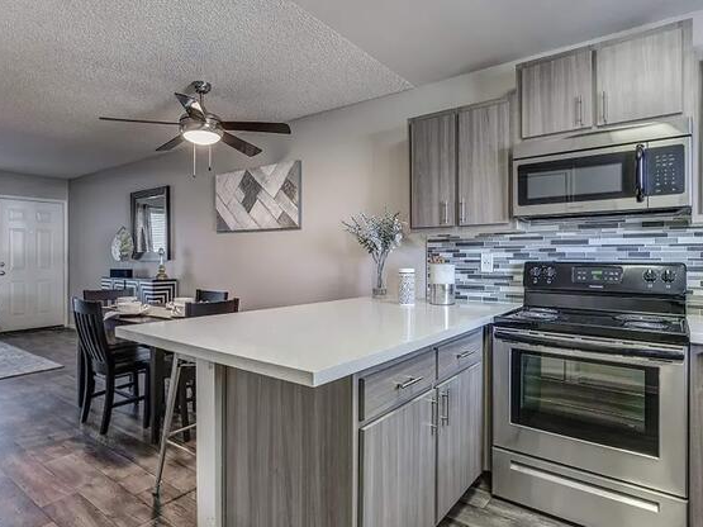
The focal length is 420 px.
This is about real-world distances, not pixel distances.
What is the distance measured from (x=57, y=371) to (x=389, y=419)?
14.3 ft

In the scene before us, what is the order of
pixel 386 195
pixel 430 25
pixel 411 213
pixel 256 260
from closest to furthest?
pixel 430 25
pixel 411 213
pixel 386 195
pixel 256 260

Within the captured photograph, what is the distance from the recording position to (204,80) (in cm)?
298

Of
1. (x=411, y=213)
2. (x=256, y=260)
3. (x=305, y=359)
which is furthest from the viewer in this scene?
(x=256, y=260)

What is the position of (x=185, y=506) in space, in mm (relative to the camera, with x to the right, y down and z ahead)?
(-803, 1178, 2069)

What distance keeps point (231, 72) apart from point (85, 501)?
2.61 meters

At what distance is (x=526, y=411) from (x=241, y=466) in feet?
4.32

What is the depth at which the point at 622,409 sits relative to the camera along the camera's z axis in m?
1.76

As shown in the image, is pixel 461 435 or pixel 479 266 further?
pixel 479 266

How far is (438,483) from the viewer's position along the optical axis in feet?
5.60

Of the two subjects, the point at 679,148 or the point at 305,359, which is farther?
the point at 679,148

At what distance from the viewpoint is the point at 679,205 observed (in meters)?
1.80

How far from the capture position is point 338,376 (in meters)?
1.12

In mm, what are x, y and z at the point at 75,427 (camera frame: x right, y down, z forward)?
(-1923, 1145, 3002)

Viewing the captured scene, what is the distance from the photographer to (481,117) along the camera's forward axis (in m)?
2.38

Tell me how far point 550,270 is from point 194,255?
3.79m

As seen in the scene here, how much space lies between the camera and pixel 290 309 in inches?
91.5

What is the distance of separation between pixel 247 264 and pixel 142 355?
1.40 meters

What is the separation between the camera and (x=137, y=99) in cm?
334

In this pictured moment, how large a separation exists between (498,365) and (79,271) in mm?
6959

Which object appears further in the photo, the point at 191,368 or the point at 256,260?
the point at 256,260

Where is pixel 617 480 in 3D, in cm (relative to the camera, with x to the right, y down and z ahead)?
(112, 92, 174)

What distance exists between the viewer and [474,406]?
80.3 inches
